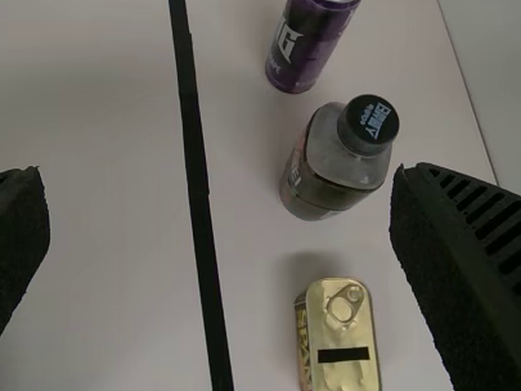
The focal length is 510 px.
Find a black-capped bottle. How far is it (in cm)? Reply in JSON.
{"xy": [338, 162], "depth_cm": 36.7}
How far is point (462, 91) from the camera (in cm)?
56.9
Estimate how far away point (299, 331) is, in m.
0.43
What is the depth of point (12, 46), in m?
0.50
